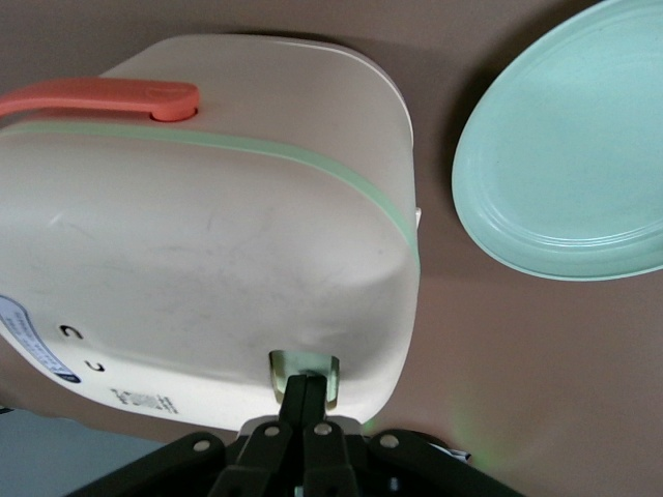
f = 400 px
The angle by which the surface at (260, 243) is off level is 33°.
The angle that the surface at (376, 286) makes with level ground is 43°.
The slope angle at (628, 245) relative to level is 26°.
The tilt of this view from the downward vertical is 43°.
